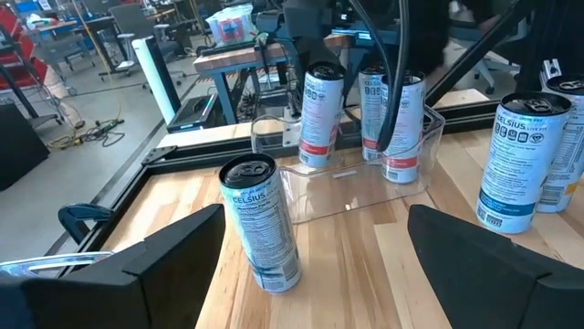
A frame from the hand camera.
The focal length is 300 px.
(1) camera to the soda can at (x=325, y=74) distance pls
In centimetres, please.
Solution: 38.8
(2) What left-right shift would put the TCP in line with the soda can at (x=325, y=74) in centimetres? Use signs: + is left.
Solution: -3.0
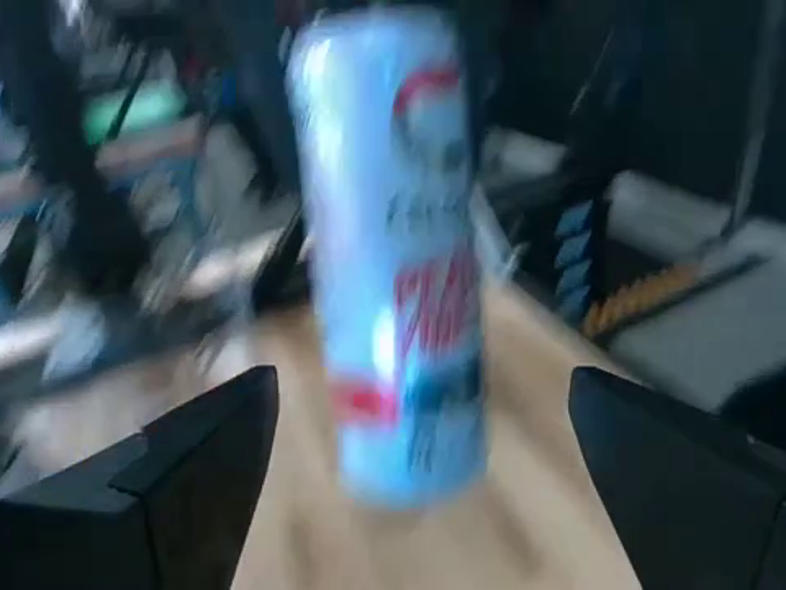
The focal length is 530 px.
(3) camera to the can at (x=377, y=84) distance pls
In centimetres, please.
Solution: 15.6
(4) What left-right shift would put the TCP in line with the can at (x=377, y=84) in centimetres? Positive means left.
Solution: +1.2
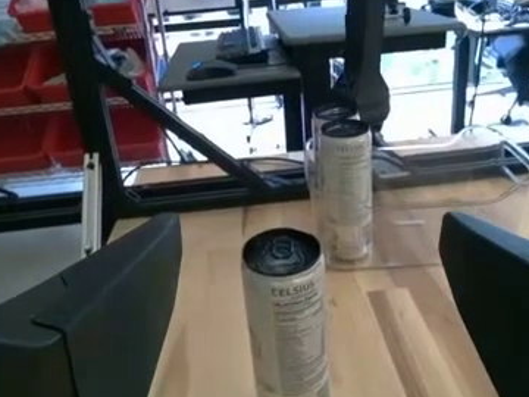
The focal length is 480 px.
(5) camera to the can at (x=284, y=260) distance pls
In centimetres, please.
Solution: 31.4
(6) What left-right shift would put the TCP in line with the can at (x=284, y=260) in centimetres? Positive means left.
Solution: +0.3
